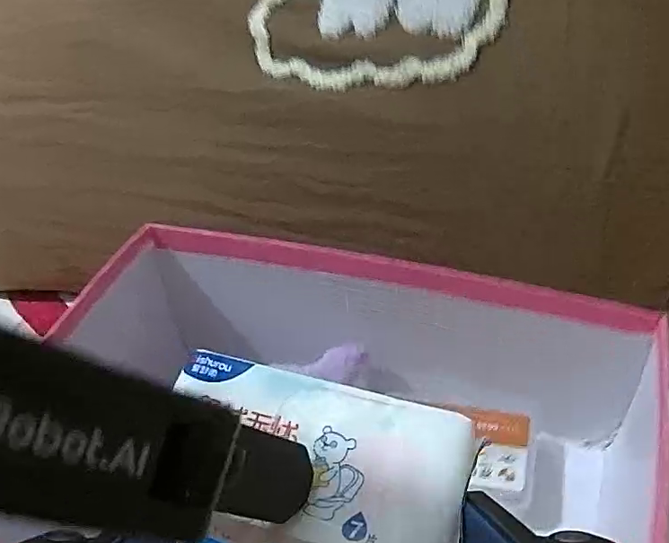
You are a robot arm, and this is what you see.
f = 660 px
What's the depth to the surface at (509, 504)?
Maybe 0.310 metres.
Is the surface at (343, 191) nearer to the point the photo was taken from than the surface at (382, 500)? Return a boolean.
false
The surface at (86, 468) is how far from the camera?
I'd say 0.069 metres.
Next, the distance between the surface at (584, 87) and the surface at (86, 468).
It comes to 0.316 metres.
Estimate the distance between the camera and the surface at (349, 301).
Looks like 0.354 metres.
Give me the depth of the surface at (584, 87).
It's about 0.318 metres away.
